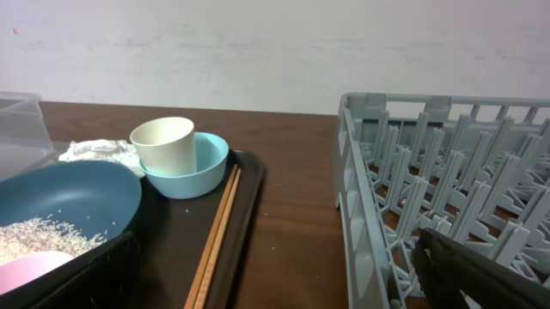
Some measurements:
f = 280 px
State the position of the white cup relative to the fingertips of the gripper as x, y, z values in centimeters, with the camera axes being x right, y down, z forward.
(-12.0, -3.8, 23.3)
